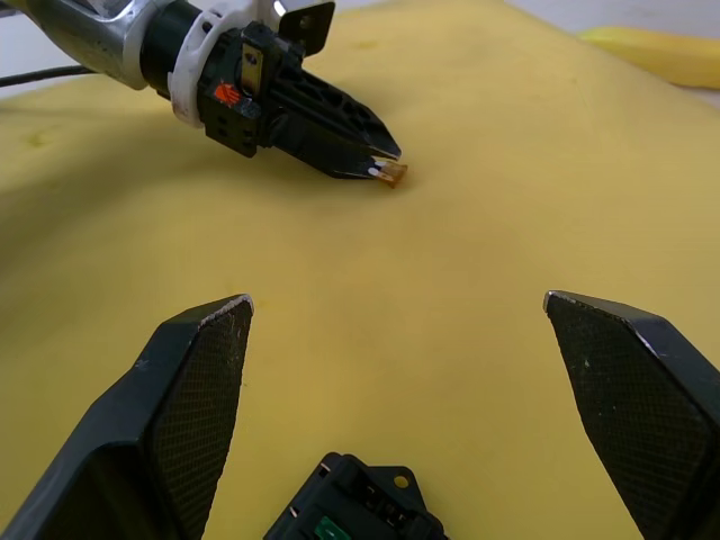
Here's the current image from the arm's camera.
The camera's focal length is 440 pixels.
From the lens, the spot at pixel column 350, row 479 is about 5.4 inches away.
Seen from the camera, the spot at pixel column 321, row 153 lies at a depth of 10.2 inches.
Along the camera's viewing axis, the spot at pixel column 190, row 89 is 9.3 inches out.
Looking at the spot at pixel column 342, row 512 and the spot at pixel column 221, row 120, what sits nearer the lens is the spot at pixel column 342, row 512.
The distance between the lens and the spot at pixel column 393, row 515 is 5.2 inches.
From the viewpoint of this photo, the spot at pixel column 171, row 410 is 2.4 inches away.
